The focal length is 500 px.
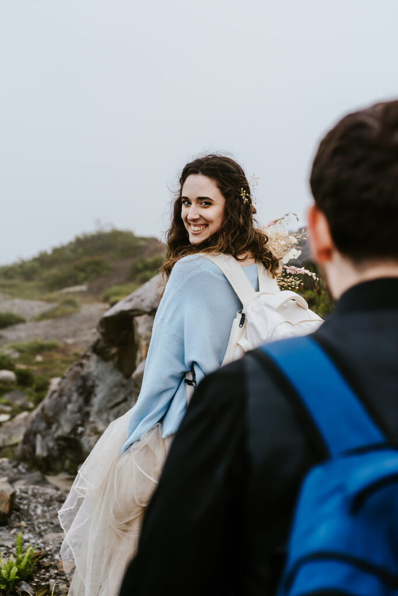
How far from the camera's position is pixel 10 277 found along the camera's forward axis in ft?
81.4

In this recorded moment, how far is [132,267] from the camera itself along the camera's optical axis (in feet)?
72.9

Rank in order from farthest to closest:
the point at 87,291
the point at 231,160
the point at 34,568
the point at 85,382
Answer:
the point at 87,291 > the point at 85,382 > the point at 34,568 > the point at 231,160

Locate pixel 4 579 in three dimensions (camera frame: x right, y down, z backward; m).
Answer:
(-1.28, 1.86, -3.31)

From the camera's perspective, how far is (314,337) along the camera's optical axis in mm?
786

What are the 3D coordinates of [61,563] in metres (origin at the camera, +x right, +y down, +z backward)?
(-1.07, 2.08, -3.93)

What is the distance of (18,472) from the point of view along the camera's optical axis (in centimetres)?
625

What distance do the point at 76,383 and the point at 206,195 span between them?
4.18 m

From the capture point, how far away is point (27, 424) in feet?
21.5

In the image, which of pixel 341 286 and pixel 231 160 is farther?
pixel 231 160

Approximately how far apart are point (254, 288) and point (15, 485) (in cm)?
465

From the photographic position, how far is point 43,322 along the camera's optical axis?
53.9 ft

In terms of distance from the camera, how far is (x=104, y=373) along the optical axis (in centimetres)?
605

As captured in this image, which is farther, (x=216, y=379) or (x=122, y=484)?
(x=122, y=484)

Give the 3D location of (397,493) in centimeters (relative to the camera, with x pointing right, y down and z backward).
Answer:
(26, 26, -66)

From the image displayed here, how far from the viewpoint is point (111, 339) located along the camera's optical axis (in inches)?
238

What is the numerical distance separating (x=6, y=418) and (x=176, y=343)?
7240 mm

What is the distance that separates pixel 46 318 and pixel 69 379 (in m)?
11.2

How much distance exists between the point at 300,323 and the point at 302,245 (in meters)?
4.75

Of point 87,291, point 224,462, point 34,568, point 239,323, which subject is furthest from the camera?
point 87,291

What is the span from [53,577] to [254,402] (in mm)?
3660

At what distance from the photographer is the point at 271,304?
6.93 feet
